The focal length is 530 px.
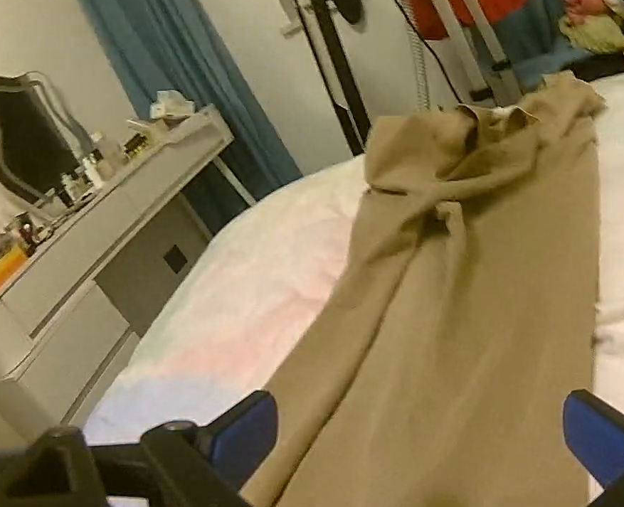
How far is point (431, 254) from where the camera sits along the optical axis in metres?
0.39

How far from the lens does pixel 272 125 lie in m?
1.99

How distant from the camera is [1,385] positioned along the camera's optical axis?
1.12m

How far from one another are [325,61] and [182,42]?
70.2cm

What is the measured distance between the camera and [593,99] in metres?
0.46

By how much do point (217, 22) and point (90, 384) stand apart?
1315mm

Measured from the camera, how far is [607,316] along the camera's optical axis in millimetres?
265

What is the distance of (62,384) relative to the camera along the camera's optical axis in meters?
1.16

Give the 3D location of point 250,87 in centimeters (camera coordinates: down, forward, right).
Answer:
(-62.1, 192.8, -24.6)

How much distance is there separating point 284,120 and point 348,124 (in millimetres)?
475

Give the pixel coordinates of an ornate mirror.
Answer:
(25, 145)

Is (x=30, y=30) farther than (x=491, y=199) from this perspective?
Yes

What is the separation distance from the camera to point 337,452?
0.29 meters

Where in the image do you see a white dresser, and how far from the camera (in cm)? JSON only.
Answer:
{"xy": [78, 286], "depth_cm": 128.1}

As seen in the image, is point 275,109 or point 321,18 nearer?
point 321,18

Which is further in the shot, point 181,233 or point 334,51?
point 181,233

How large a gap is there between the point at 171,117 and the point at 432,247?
1.62 m

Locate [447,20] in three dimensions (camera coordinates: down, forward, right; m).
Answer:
(-0.481, 0.986, 0.257)

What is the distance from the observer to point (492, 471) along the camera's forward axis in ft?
0.74
